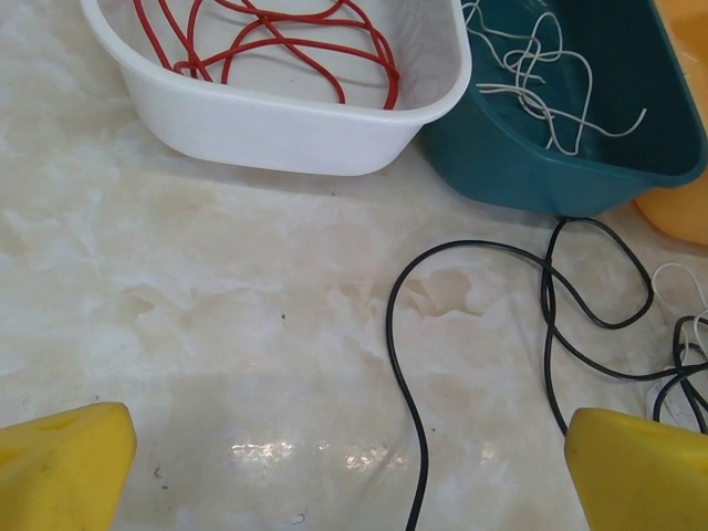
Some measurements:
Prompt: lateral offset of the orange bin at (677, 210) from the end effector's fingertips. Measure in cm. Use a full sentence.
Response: The sideways correction needed to align the end effector with the orange bin at (677, 210) is 21.5cm right.

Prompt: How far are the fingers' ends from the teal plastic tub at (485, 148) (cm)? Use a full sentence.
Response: Right now, the teal plastic tub at (485, 148) is 16.5cm from the gripper tips.

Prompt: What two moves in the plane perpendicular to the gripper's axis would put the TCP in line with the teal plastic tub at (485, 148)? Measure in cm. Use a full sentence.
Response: To line the gripper up with the teal plastic tub at (485, 148) in its own frame, it should move 6.6cm right and 3.2cm up.

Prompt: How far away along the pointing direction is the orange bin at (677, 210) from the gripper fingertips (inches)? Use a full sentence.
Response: Ignoring sideways offset, the orange bin at (677, 210) is ahead of the fingertips along the approach axis by 8.0in.

